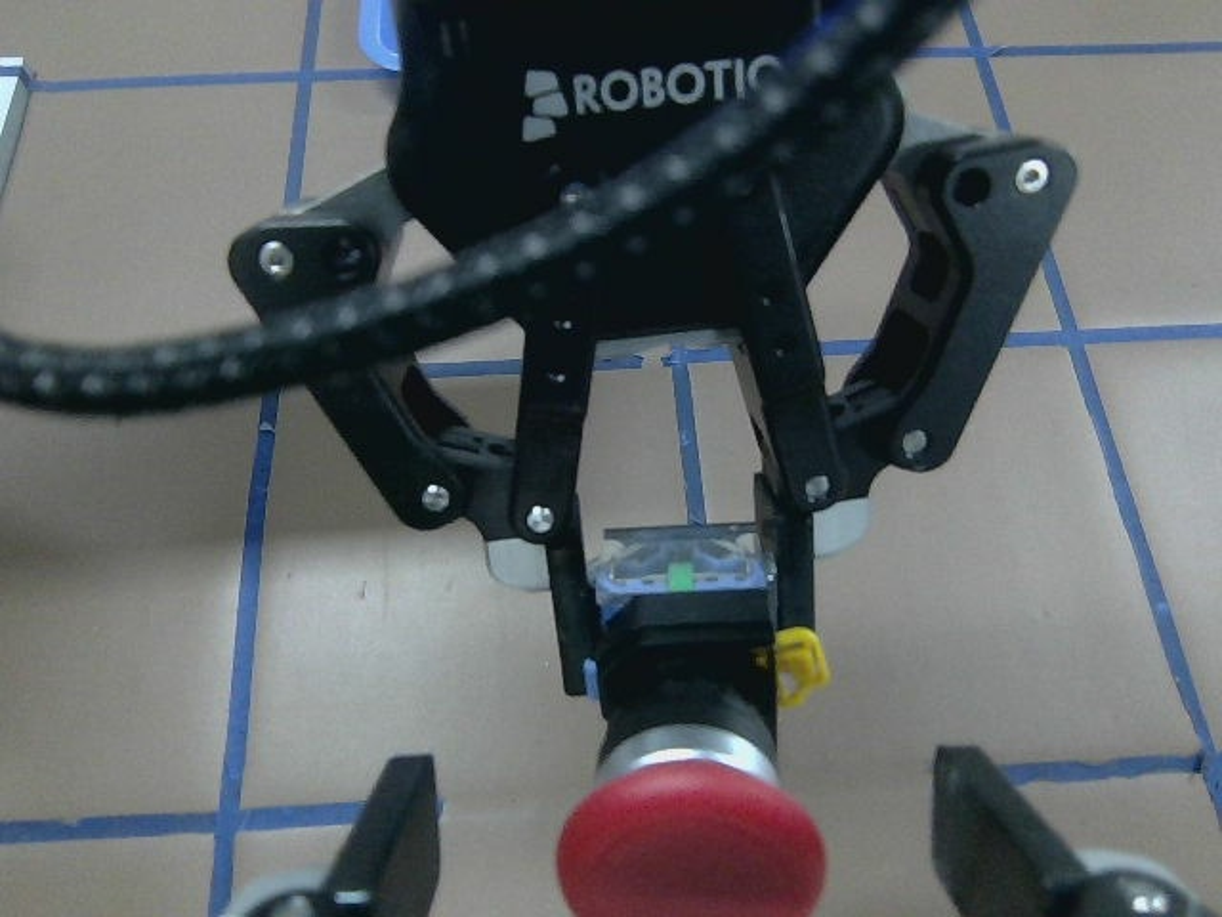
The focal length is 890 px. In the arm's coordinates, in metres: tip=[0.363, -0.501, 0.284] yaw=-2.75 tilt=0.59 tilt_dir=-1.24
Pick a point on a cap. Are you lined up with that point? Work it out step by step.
Cap: at (692, 856)
Going straight down, the gripper lands at: (680, 778)
Gap right in the picture ≈ -0.002 m
Gap up in the picture ≈ -0.014 m
Picture right, in the arm's axes = (cos(yaw), sin(yaw)) = (cos(-2.75), sin(-2.75)) = (-0.924, -0.382)
Picture up, in the arm's axes = (-sin(yaw), cos(yaw)) = (0.382, -0.924)
Move = gap right × picture right + gap up × picture up = -0.002 × (-0.924, -0.382) + (-0.014) × (0.382, -0.924) = (-0.004, 0.014) m
New position = tip + move = (0.363, -0.501) + (-0.004, 0.014) = (0.359, -0.487) m
Distance to move = √((-0.004)² + 0.014²) = 0.015 m
Lined up (within 0.02 m)? 0.015 < 0.02, so yes
